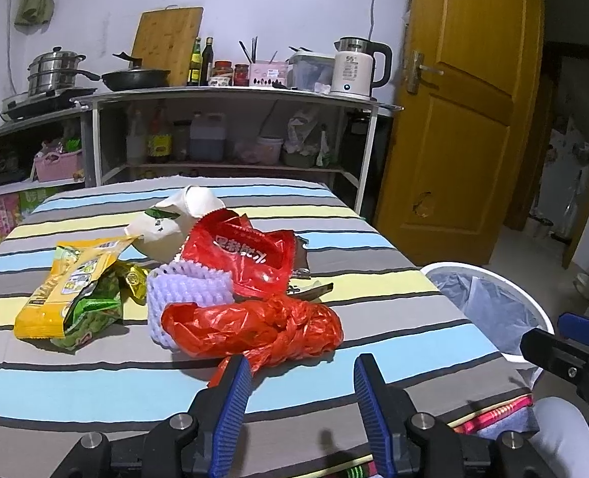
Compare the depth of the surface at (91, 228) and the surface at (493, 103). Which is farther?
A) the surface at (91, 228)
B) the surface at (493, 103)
B

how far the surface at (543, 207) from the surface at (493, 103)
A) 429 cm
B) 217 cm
B

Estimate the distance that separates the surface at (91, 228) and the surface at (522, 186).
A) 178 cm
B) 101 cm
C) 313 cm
C

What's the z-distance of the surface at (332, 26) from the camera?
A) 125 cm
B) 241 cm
A

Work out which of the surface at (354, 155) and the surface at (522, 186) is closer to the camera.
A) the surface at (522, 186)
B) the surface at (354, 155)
B

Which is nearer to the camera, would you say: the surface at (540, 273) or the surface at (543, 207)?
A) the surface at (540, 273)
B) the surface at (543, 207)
A

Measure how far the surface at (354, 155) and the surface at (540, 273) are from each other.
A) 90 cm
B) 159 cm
B

